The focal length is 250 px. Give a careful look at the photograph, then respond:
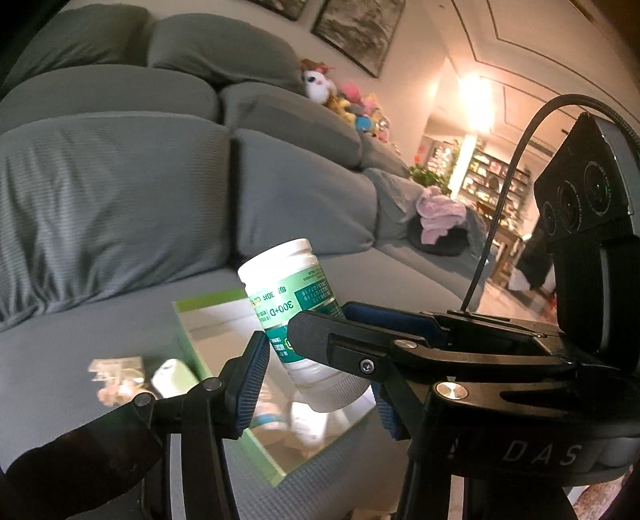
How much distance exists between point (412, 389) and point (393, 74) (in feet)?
6.267

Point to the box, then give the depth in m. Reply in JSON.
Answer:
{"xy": [199, 304], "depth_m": 0.348}

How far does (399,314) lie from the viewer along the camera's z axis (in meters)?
0.116

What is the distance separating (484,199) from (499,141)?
1.250 m

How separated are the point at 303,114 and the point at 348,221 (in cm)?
42.8

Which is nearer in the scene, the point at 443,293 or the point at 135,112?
the point at 135,112

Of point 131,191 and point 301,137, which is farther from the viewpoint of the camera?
point 301,137

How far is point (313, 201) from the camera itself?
0.708m

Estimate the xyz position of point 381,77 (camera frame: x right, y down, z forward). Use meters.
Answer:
(0.416, -1.268, 1.184)

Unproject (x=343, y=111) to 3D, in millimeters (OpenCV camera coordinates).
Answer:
(126, -778, 993)

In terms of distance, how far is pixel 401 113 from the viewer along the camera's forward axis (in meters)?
1.516

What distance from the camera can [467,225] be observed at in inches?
49.52

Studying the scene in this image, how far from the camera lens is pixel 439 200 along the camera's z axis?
54.82 inches

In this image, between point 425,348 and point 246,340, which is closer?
point 425,348

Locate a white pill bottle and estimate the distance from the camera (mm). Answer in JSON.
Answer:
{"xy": [287, 287], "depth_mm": 104}

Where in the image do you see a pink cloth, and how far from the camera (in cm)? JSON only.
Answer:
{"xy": [440, 212], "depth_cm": 133.2}

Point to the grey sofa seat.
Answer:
(61, 340)

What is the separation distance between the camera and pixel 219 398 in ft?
0.230

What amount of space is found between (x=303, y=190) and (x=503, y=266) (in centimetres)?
373.3

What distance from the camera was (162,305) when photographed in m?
0.398

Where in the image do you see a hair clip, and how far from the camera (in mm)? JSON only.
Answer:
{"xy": [116, 375], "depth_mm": 218}

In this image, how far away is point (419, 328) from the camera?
110 millimetres
